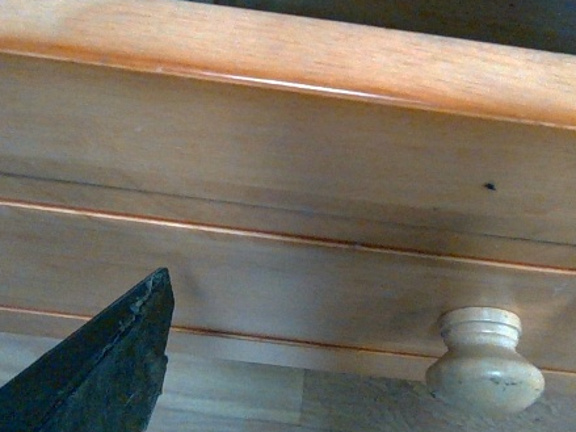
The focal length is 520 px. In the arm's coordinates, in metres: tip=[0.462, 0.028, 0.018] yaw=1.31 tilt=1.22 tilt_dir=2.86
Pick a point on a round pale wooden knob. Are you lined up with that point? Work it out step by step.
Round pale wooden knob: pixel (486, 359)
Where the gripper would land if it went straight down: (376, 281)
Error right in the image ≈ 0.021 m
Error up in the image ≈ -0.012 m
Image right, in the arm's axes = (cos(yaw), sin(yaw)) = (cos(1.31), sin(1.31)) = (0.258, 0.966)
Image up, in the arm's axes = (-sin(yaw), cos(yaw)) = (-0.966, 0.258)
Move = error right × image right + error up × image up = 0.021 × (0.258, 0.966) + (-0.012) × (-0.966, 0.258) = (0.017, 0.017) m
Target = tip + move = (0.462, 0.028) + (0.017, 0.017) = (0.479, 0.045) m
Distance to move = √(0.017² + 0.017²) = 0.024 m
Lined up (within 0.02 m)? 0.024 ≥ 0.02, so no
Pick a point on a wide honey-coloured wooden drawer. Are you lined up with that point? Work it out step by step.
Wide honey-coloured wooden drawer: pixel (310, 105)
Where the gripper would land if it went straight down: (376, 281)
Error right in the image ≈ -0.015 m
Error up in the image ≈ 0.001 m
Image right, in the arm's axes = (cos(yaw), sin(yaw)) = (cos(1.31), sin(1.31)) = (0.258, 0.966)
Image up, in the arm's axes = (-sin(yaw), cos(yaw)) = (-0.966, 0.258)
Move = error right × image right + error up × image up = -0.015 × (0.258, 0.966) + 0.001 × (-0.966, 0.258) = (-0.005, -0.014) m
Target = tip + move = (0.462, 0.028) + (-0.005, -0.014) = (0.457, 0.014) m
Distance to move = √((-0.005)² + (-0.014)²) = 0.015 m
Lined up (within 0.02 m)? 0.015 < 0.02, so yes
